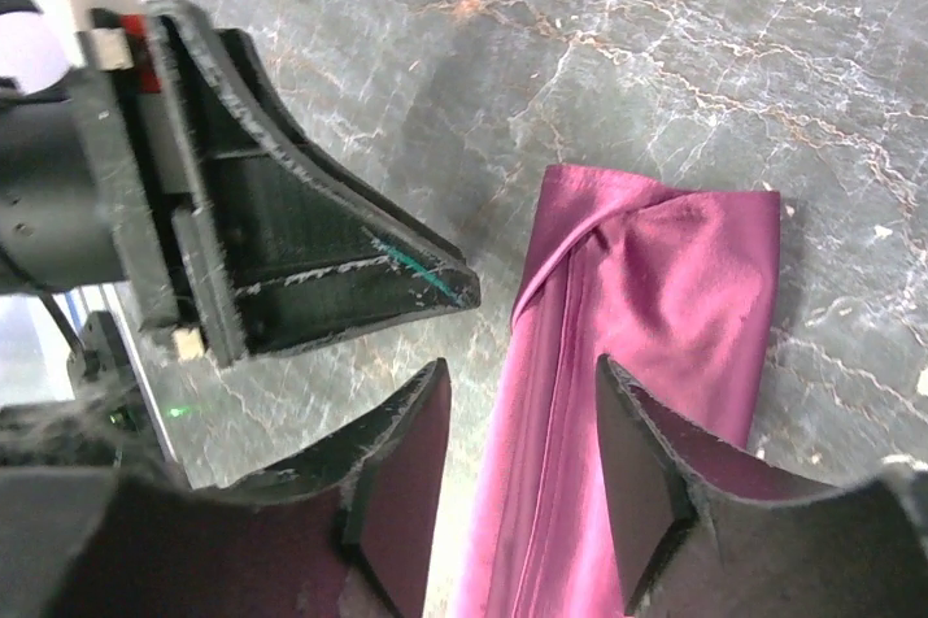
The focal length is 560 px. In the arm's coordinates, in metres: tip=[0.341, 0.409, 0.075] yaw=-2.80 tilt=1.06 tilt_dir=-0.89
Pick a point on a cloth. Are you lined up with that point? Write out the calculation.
Cloth: pixel (650, 268)
Spot straight below the gripper: (616, 366)
Gap right in the image ≈ 0.018 m
Gap up in the image ≈ 0.034 m
Image right, in the arm's axes = (cos(yaw), sin(yaw)) = (cos(-2.80), sin(-2.80)) = (-0.942, -0.335)
Image up, in the arm's axes = (-sin(yaw), cos(yaw)) = (0.335, -0.942)
Move = gap right × image right + gap up × image up = 0.018 × (-0.942, -0.335) + 0.034 × (0.335, -0.942) = (-0.006, -0.038) m
Target = tip + move = (0.341, 0.409) + (-0.006, -0.038) = (0.335, 0.371) m
Length of the move = √((-0.006)² + (-0.038)²) = 0.038 m
Lined up (within 0.02 m)? 0.038 ≥ 0.02, so no
